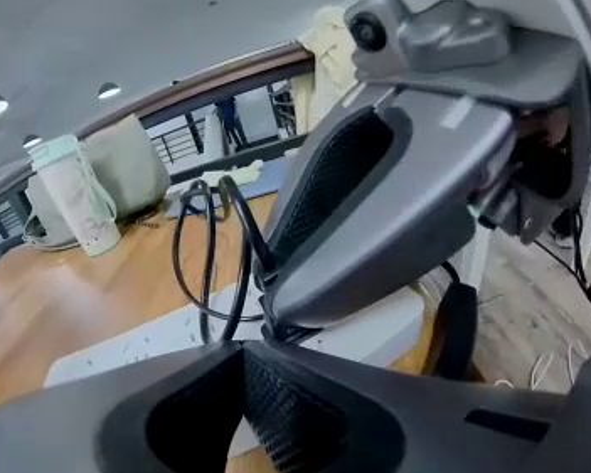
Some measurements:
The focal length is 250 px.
proximity winner the surface at (315, 217) vs the surface at (189, 93):
surface at (315, 217)
the surface at (312, 273) or the surface at (74, 297) nearer camera:
surface at (312, 273)
the surface at (425, 350) camera depth (inches):
4.9
distance from camera to the surface at (177, 286) (inches):
8.8
